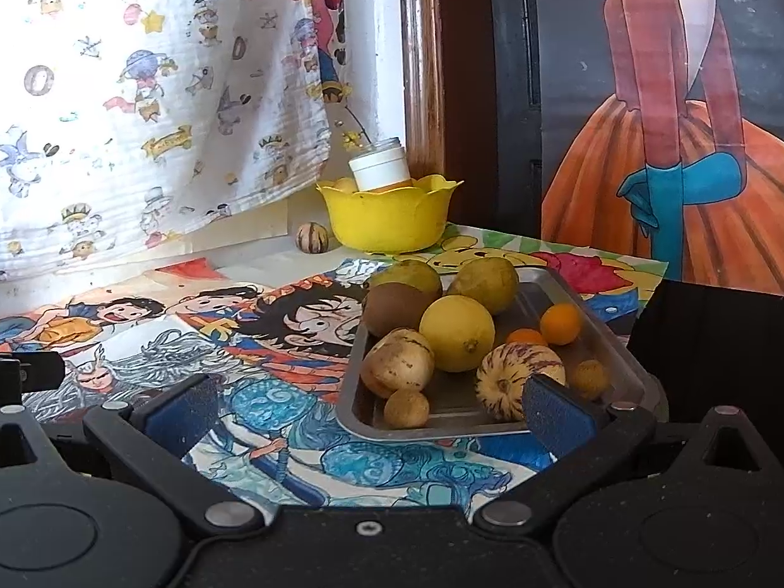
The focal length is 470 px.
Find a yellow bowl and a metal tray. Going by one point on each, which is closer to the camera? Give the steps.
Yellow bowl: at (401, 220), depth ≈ 64.1 cm
Metal tray: at (457, 412), depth ≈ 28.5 cm
Comparison: 28.5 < 64.1
Closer: metal tray
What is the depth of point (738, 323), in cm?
70.3
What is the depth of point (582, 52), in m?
0.785
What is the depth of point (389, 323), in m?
0.373
